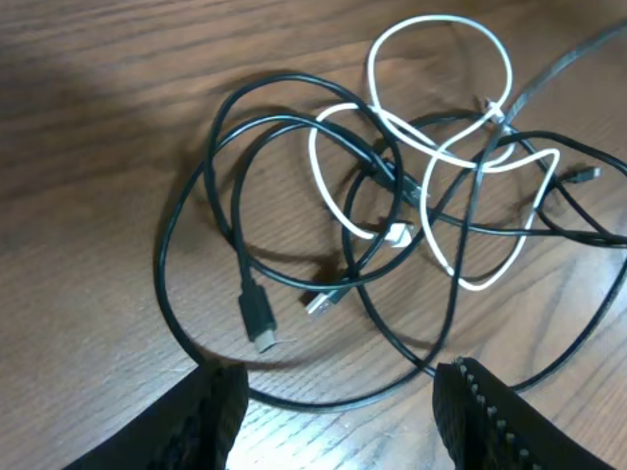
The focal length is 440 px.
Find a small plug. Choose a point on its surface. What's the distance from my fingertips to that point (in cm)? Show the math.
Where the fingertips would meet: at (338, 383), depth ≈ 9.5 cm
Small plug: at (261, 324), depth ≈ 22.5 cm
Forward = object depth − fingertip depth = 22.5 − 9.5 = 13.0 cm
Right of the fingertips ≈ -4.1 cm
Down from the fingertips ≈ 1.5 cm
Straight-line distance = √(forward² + right² + down²) = √(13.0² + (-4.1)² + 1.5²) = 13.7 cm
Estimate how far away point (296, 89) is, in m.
0.26
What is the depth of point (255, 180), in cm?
24.0
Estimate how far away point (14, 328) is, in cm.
18.5
